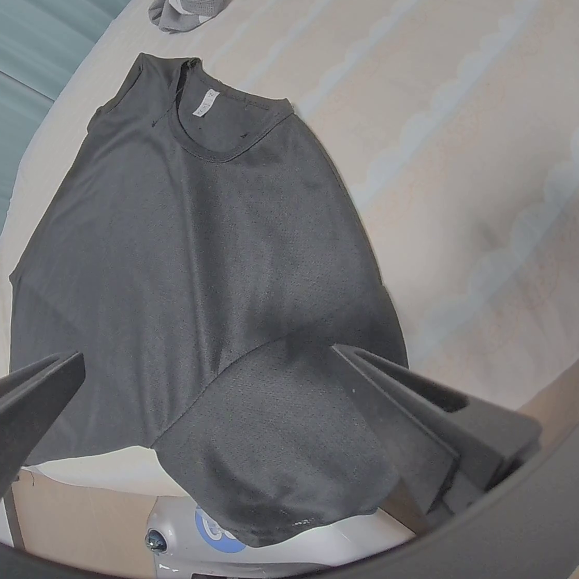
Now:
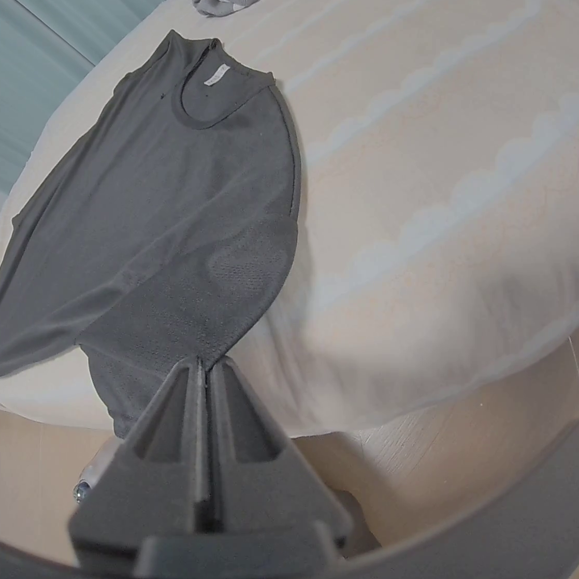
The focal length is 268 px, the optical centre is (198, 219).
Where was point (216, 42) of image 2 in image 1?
[195, 61]
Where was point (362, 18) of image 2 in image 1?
[359, 20]
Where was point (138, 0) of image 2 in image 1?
[87, 23]
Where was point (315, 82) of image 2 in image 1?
[331, 105]
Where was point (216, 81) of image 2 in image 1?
[207, 110]
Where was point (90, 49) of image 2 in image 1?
[46, 85]
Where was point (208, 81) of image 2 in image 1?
[197, 110]
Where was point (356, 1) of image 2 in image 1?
out of view
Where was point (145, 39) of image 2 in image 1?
[105, 64]
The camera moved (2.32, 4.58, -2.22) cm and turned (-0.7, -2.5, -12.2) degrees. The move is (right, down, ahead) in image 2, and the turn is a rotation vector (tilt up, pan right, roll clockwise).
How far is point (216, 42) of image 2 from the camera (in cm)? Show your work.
Same point in image 1: (195, 61)
Lens distortion: too large to triangulate
Estimated depth ≈ 31.5 cm
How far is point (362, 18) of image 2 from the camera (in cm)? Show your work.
Same point in image 1: (359, 20)
Lens distortion: too large to triangulate
Estimated depth ≈ 17.7 cm
